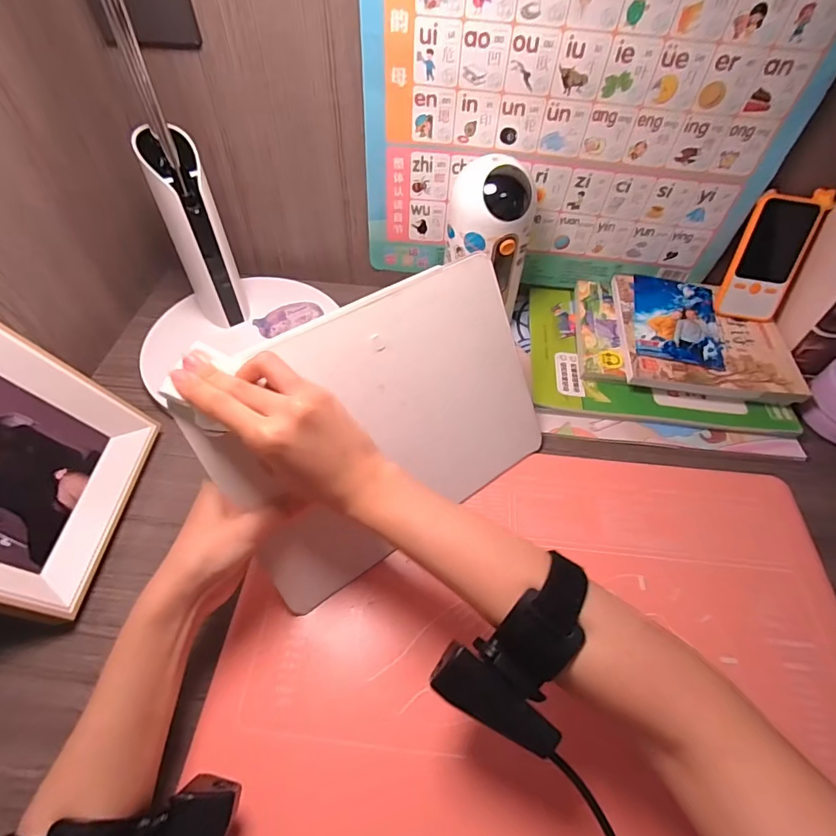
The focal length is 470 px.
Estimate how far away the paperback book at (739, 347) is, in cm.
49.4
